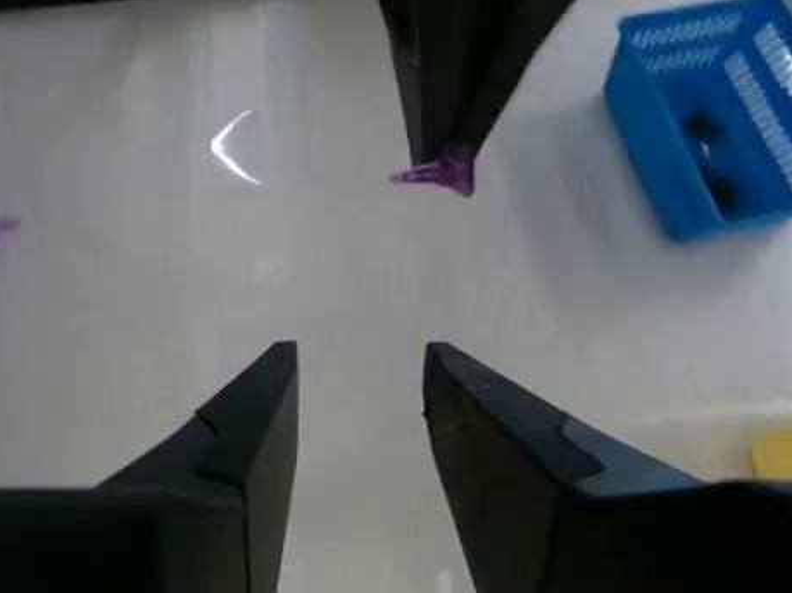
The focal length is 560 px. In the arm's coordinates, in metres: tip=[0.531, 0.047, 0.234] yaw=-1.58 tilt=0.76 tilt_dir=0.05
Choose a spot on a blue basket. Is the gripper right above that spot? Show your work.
Blue basket: pixel (748, 138)
Where the gripper would land: (363, 468)
Error right in the picture ≈ 0.269 m
Error up in the picture ≈ 0.214 m
Picture right, in the arm's axes = (cos(yaw), sin(yaw)) = (cos(-1.58), sin(-1.58)) = (-0.009, -1.000)
Picture up, in the arm's axes = (-sin(yaw), cos(yaw)) = (1.000, -0.009)
Move = error right × picture right + error up × picture up = 0.269 × (-0.009, -1.000) + 0.214 × (1.000, -0.009) = (0.212, -0.271) m
Goal = tip + move = (0.531, 0.047) + (0.212, -0.271) = (0.743, -0.224) m
Length of the move = √(0.212² + (-0.271)²) = 0.344 m
Lined up (within 0.02 m)? 0.344 ≥ 0.02, so no
